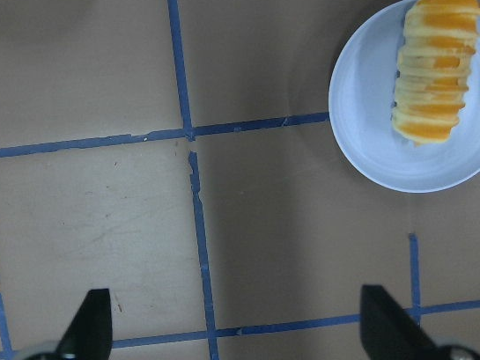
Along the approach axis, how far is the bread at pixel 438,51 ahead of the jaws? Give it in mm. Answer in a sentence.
The forward offset of the bread at pixel 438,51 from the gripper's fingertips along the gripper's pointing direction is 236 millimetres.
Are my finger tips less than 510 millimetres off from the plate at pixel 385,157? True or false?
True.
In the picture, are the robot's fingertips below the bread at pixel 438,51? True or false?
True.
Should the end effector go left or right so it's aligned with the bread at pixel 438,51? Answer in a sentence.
Relative to the gripper, the bread at pixel 438,51 is on the right.
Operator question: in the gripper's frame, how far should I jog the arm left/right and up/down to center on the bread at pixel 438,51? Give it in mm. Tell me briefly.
It's 212 millimetres to the right and 126 millimetres up.
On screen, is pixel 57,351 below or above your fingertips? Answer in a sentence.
In the picture, pixel 57,351 is below the fingertips.
